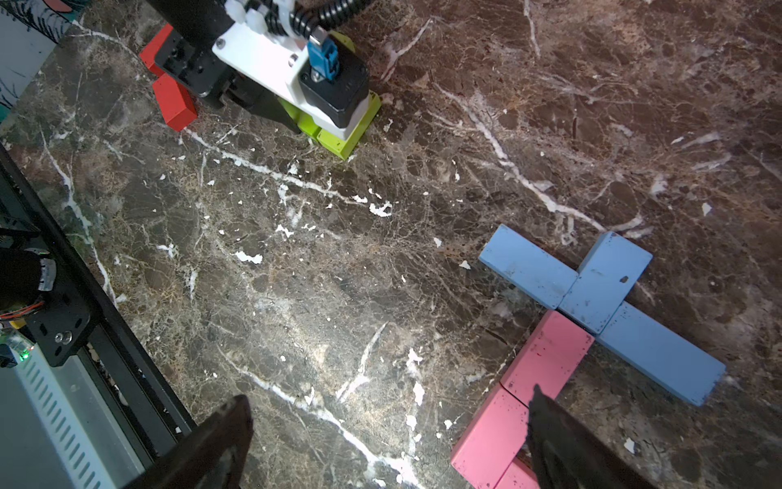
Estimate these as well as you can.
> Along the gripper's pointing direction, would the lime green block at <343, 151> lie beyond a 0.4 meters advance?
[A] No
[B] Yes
A
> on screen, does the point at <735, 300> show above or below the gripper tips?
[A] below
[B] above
B
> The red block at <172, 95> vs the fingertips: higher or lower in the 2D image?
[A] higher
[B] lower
A
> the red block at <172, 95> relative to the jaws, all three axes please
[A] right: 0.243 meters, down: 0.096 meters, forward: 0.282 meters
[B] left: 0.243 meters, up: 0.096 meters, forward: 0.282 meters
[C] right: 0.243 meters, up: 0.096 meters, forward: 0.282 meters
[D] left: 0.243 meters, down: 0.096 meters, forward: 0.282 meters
B
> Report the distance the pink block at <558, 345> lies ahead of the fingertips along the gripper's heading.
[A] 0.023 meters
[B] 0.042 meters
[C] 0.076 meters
C
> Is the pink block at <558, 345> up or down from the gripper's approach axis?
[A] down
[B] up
A
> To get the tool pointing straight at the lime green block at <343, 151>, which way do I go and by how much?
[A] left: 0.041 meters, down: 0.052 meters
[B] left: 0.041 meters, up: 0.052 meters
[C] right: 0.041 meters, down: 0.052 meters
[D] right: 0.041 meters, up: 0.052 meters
B
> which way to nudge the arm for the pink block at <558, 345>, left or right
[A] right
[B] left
A
